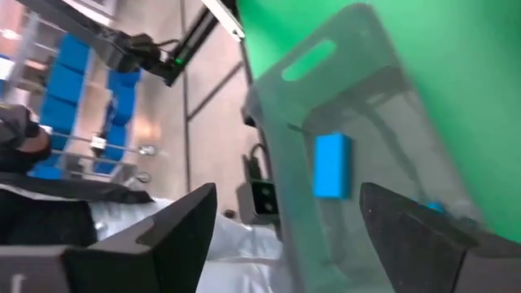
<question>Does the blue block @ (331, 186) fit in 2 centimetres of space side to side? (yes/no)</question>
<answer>No</answer>
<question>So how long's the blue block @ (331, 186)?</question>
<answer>I'd put the blue block @ (331, 186) at 61 millimetres.</answer>
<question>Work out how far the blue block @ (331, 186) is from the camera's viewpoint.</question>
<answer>That's 246 millimetres.</answer>
